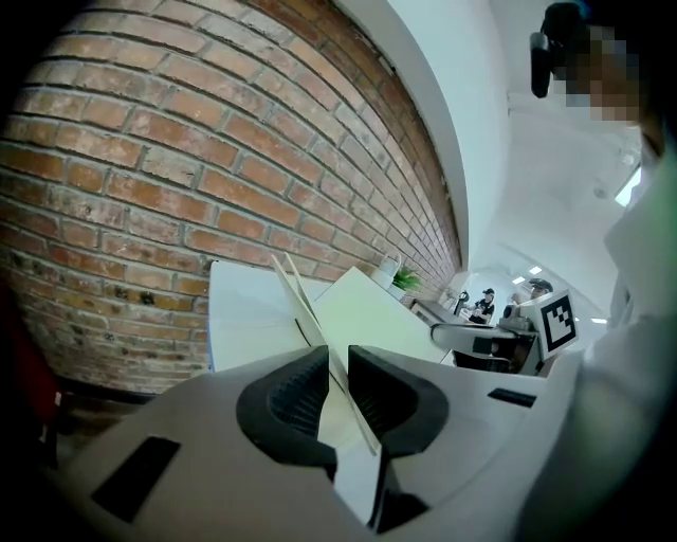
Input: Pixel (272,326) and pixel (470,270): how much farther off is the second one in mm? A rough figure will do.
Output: 1938 mm.
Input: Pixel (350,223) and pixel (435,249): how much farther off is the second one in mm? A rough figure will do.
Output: 602 mm.
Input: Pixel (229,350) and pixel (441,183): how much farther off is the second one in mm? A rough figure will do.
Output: 557 mm.
